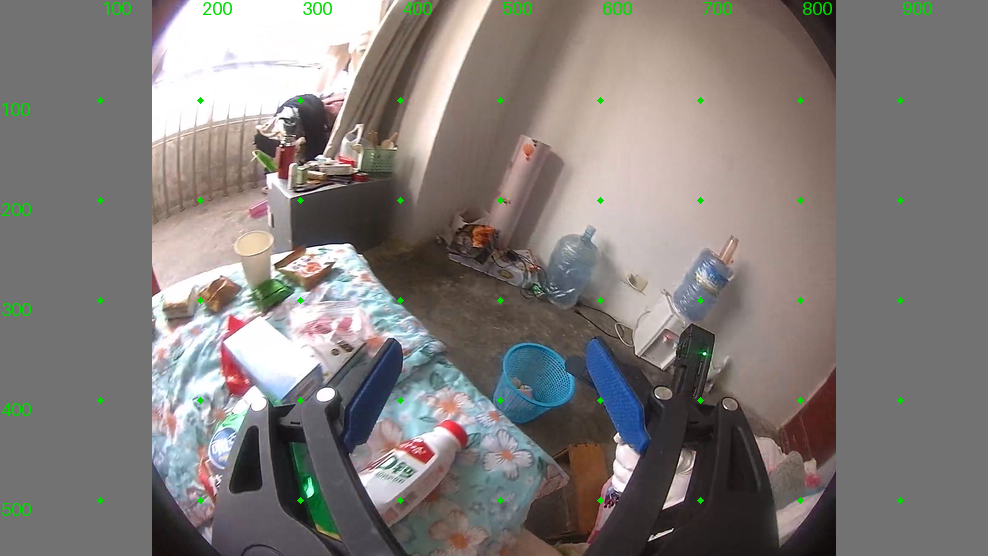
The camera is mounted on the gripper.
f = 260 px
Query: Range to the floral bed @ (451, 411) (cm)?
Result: The range from the camera to the floral bed @ (451, 411) is 31.6 cm.
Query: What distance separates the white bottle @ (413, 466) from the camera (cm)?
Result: The estimated depth of the white bottle @ (413, 466) from the camera is 19.5 cm.
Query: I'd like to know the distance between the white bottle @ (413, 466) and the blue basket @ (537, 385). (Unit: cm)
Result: The distance from the white bottle @ (413, 466) to the blue basket @ (537, 385) is 80.3 cm.
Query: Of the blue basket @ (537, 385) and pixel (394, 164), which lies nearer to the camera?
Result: When the blue basket @ (537, 385) and pixel (394, 164) are compared by distance to the camera, the closer is the blue basket @ (537, 385).
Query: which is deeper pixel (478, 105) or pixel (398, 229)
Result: Of pixel (478, 105) and pixel (398, 229), the more remote from the camera is pixel (398, 229).
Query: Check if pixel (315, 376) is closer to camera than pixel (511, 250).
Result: yep
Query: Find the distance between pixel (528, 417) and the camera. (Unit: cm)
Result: The camera's distance to pixel (528, 417) comes out to 77.6 cm.
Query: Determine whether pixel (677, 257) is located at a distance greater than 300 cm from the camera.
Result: nope
